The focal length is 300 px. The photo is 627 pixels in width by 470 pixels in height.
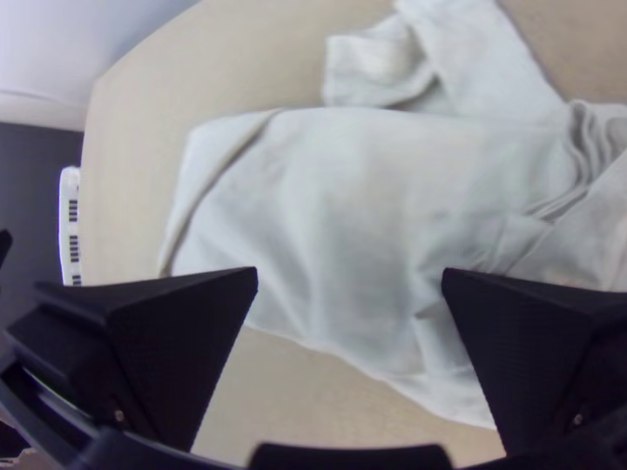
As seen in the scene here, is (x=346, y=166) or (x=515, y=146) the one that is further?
(x=346, y=166)

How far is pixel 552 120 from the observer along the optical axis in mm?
90

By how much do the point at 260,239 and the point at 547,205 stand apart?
128mm

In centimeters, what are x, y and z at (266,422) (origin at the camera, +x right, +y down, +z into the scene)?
(-4.9, 17.5, 23.7)

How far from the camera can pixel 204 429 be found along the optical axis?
1.014ft

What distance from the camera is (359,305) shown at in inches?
4.89

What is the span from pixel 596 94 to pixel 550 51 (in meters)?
0.04

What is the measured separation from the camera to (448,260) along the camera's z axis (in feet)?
0.37

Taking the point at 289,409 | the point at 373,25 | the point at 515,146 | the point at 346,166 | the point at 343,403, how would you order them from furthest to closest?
the point at 289,409 → the point at 343,403 → the point at 373,25 → the point at 346,166 → the point at 515,146

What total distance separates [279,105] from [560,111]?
6.80 inches

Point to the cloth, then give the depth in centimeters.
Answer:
[352,218], 12.2 centimeters

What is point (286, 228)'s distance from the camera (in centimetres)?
13.8

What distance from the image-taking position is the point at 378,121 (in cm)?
12.5

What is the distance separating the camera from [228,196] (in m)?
0.16

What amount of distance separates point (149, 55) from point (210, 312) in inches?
16.08

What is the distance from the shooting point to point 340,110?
0.450ft

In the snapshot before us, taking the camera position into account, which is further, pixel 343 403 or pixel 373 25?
pixel 343 403

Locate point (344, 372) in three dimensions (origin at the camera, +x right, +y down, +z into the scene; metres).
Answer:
(0.018, 0.093, 0.185)
